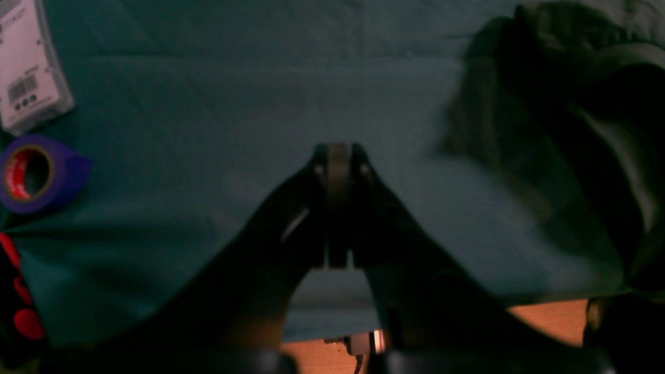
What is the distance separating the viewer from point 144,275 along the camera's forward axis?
0.627 ft

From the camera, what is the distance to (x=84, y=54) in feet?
0.68

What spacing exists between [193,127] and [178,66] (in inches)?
1.82

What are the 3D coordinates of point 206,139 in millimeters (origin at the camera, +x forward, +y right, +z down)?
(201, -86, -32)

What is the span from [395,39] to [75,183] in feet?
0.78

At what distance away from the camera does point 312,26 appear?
0.21m

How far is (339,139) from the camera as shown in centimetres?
20.2

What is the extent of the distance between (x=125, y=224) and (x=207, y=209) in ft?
0.18

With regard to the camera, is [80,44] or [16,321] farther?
[80,44]

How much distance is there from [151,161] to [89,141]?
1.80 inches

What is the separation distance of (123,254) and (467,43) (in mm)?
279

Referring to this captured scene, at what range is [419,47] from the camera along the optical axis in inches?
8.22

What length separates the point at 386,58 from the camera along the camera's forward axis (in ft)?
0.68

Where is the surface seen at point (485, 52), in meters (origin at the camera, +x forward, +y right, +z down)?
(0.208, 0.111, -0.098)

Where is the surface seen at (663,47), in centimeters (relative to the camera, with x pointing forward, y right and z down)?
(17.7, 21.3, -9.0)

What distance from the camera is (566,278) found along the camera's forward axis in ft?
0.64

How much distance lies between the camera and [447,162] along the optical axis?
20.1cm

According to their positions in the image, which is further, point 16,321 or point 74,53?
point 74,53

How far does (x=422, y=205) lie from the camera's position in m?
0.20

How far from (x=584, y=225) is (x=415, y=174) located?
12.5 cm
